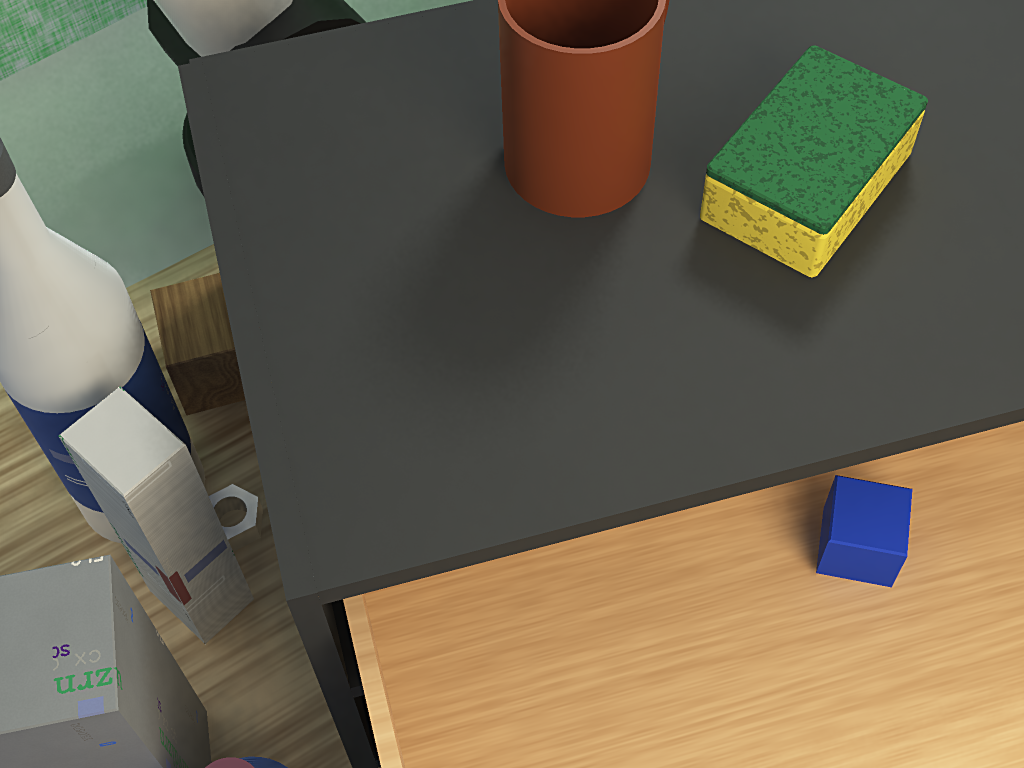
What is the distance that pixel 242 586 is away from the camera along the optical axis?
777mm

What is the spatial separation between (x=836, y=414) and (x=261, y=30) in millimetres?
438

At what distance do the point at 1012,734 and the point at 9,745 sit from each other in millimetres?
435

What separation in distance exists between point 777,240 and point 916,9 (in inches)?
7.42

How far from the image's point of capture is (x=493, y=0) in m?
0.732

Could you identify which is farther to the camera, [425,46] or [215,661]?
[215,661]

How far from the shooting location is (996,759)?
24.17 inches

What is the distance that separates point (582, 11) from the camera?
63.2cm

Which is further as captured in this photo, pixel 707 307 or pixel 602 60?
pixel 707 307

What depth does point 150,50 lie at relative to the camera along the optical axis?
1045mm

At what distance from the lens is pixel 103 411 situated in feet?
2.159

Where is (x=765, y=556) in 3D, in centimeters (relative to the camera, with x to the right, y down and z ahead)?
(12.3, 8.4, 67.0)

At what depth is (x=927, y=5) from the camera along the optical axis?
722 mm

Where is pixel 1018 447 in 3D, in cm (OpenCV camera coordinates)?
(25.7, 3.2, 69.9)

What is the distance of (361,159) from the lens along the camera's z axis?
2.209ft

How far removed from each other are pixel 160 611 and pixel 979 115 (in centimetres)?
52.1
